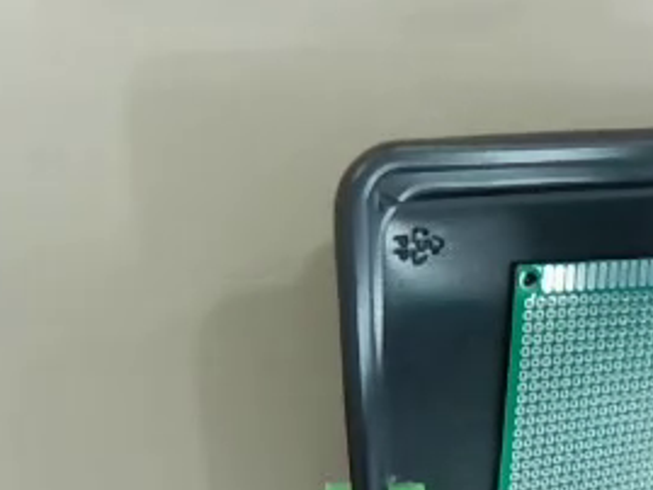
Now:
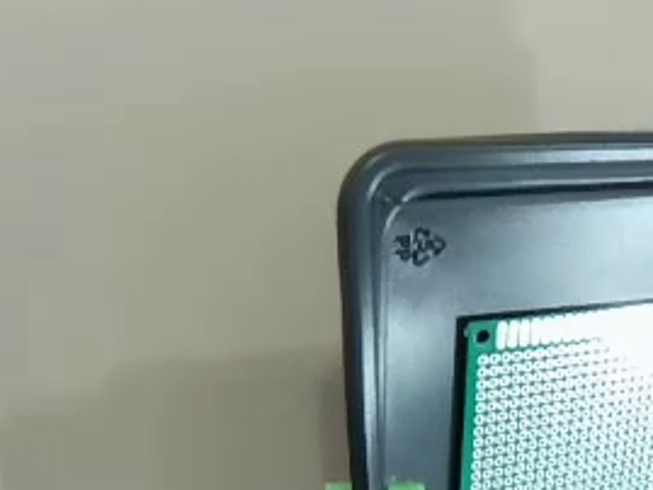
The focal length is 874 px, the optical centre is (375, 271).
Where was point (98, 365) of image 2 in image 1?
out of view
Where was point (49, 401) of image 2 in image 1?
out of view
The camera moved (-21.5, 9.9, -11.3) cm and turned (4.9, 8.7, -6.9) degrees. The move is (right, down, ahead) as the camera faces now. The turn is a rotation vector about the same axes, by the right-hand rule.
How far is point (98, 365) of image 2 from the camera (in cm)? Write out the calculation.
Match in image 1: out of view, so can't triangulate
Depth ≈ 19.4 cm
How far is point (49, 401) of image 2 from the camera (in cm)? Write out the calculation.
Match in image 1: out of view, so can't triangulate
Depth ≈ 19.1 cm
